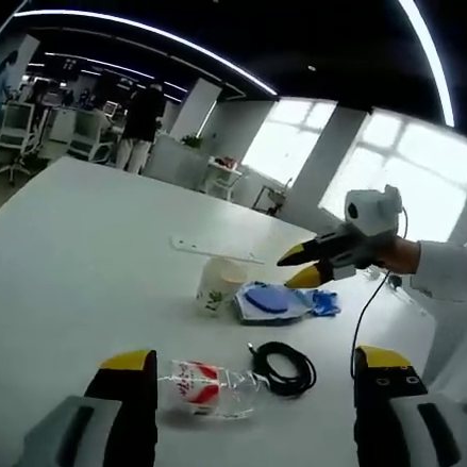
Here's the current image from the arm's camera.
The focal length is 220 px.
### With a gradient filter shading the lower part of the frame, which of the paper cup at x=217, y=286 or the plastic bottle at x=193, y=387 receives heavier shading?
The plastic bottle

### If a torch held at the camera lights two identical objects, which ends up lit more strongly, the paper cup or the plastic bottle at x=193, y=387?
The plastic bottle

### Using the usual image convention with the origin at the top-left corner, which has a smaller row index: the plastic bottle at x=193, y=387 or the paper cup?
The paper cup

